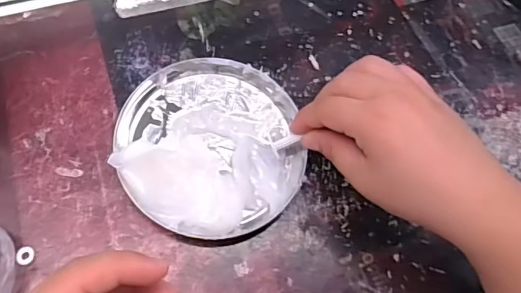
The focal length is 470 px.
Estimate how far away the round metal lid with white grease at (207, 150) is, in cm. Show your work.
Edges: (108, 158), (306, 156)
True size: about 13.4 cm
Apparent size = sqrt((306 - 108)^2 + (158 - 156)^2) = 198 px
Distance = focal length * true size / apparent size = 470 * 13.4 / 198 = 31.8 cm
